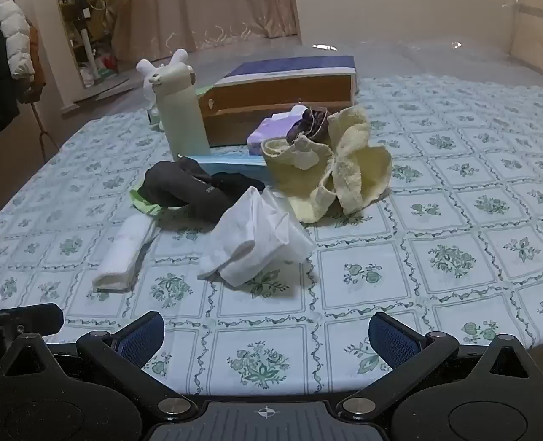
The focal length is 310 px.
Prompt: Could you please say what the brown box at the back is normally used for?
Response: Storing or carrying things

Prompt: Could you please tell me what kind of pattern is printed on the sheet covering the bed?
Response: Green floral motifs with leafy lines

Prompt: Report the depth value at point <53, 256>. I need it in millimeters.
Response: approx. 398 mm

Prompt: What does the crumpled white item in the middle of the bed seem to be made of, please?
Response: It seems to be made of soft, thin fabric.

